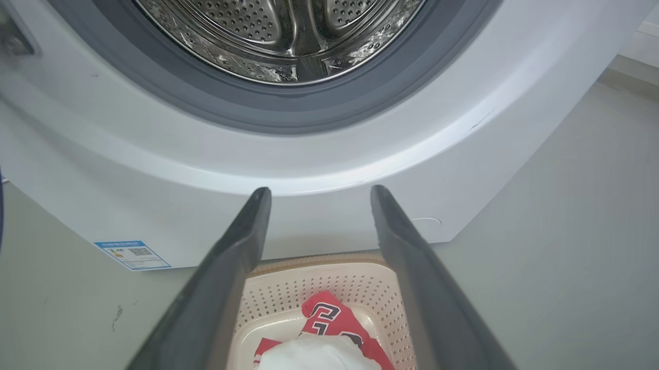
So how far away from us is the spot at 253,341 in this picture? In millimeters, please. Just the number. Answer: 407
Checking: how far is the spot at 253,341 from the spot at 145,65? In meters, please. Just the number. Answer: 0.412
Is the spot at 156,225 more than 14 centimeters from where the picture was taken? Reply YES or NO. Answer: YES
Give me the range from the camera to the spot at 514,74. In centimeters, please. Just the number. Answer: 23.9
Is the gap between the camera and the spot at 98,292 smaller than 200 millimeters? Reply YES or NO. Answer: NO
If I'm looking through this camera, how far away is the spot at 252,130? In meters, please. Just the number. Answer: 0.261
